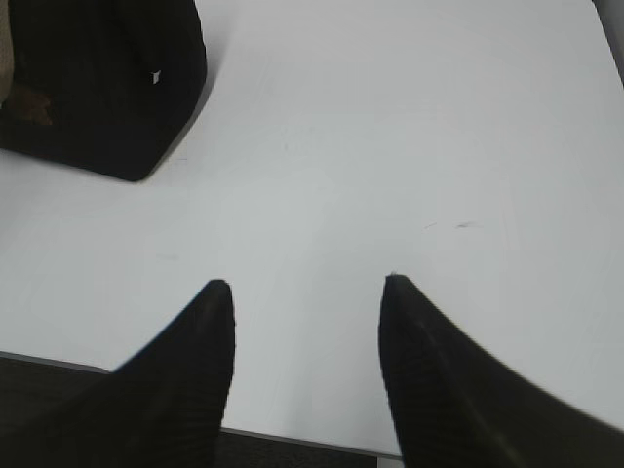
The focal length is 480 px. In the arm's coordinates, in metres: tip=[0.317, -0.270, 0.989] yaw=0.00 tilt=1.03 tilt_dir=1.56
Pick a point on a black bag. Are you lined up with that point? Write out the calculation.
Black bag: at (108, 88)
Spot straight below the gripper: (296, 461)
Error right in the picture: about -0.154 m
Error up in the picture: about 0.261 m
Picture right, in the arm's axes = (cos(yaw), sin(yaw)) = (cos(0.00), sin(0.00)) = (1.000, 0.000)
Picture up, in the arm's axes = (-sin(yaw), cos(yaw)) = (0.000, 1.000)
Move = error right * picture right + error up * picture up = -0.154 * (1.000, 0.000) + 0.261 * (0.000, 1.000) = (-0.154, 0.261) m
Target = tip + move = (0.317, -0.270) + (-0.154, 0.261) = (0.163, -0.009) m
Length of the move = sqrt((-0.154)^2 + 0.261^2) = 0.303 m
Lined up (within 0.02 m)? 0.303 >= 0.02, so no
